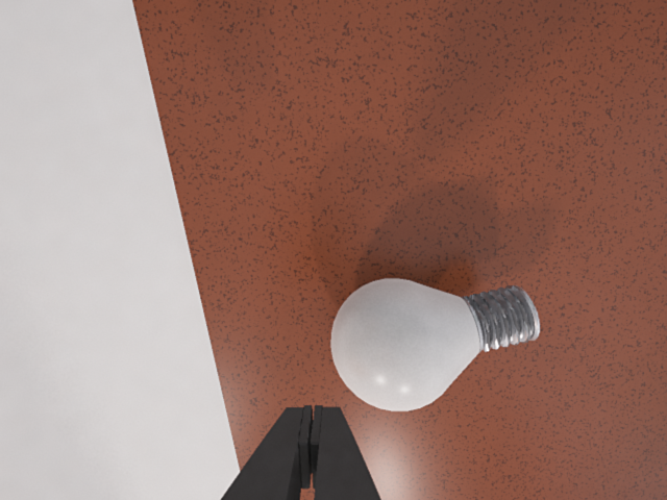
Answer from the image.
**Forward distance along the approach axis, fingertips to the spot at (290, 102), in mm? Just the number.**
79

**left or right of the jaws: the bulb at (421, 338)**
right

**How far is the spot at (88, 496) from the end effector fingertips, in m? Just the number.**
0.194

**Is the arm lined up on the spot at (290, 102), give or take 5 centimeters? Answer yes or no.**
no

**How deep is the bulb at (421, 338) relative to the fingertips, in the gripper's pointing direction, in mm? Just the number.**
28

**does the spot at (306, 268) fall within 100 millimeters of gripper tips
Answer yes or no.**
yes

